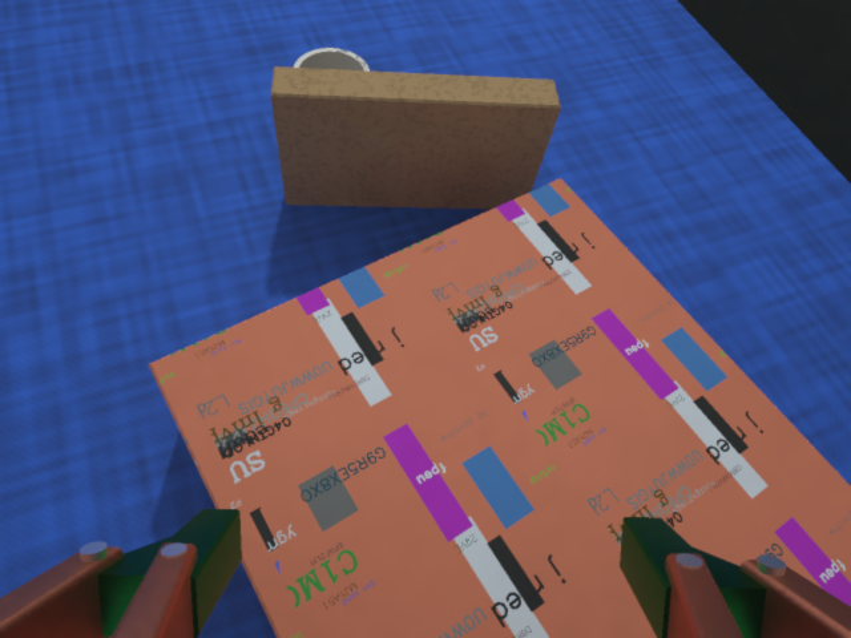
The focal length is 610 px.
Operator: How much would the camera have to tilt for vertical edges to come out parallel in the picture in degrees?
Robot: 59
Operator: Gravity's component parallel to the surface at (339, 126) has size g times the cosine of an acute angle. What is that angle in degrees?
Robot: 0
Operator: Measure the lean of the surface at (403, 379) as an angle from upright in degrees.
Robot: 90
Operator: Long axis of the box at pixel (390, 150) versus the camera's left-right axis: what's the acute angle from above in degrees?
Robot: 3
